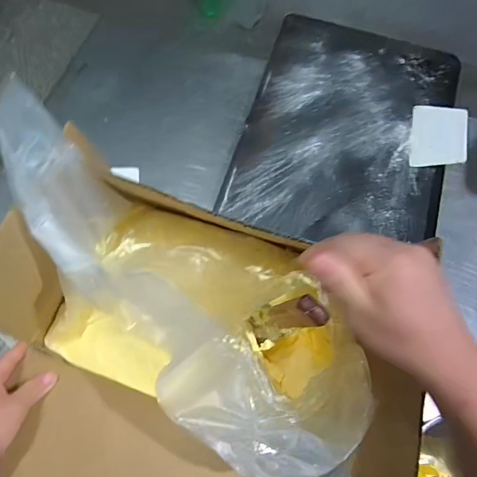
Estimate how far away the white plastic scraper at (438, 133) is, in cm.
71.2
